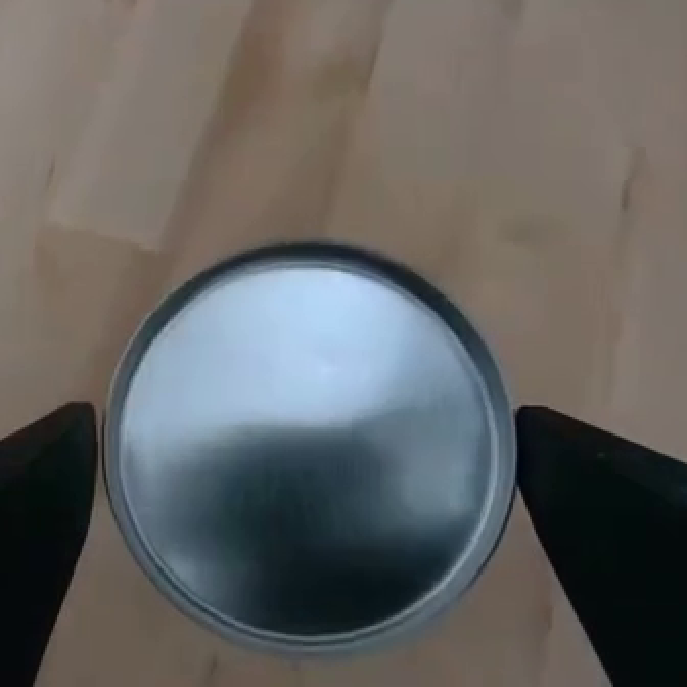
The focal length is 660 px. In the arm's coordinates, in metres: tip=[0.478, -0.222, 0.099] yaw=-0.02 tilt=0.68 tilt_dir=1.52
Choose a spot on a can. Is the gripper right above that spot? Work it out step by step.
Can: pixel (303, 442)
Going straight down, the gripper lands at: (319, 440)
Offset right in the image ≈ -0.002 m
Offset up in the image ≈ 0.000 m
Image right, in the arm's axes = (cos(yaw), sin(yaw)) = (cos(-0.02), sin(-0.02)) = (1.000, -0.020)
Image up, in the arm's axes = (-sin(yaw), cos(yaw)) = (0.020, 1.000)
Move = offset right × image right + offset up × image up = -0.002 × (1.000, -0.020) + 0.000 × (0.020, 1.000) = (-0.002, 0.000) m
Target = tip + move = (0.478, -0.222) + (-0.002, 0.000) = (0.476, -0.222) m
Distance to move = √((-0.002)² + 0.000²) = 0.002 m
Lined up (within 0.02 m)? 0.002 < 0.02, so yes
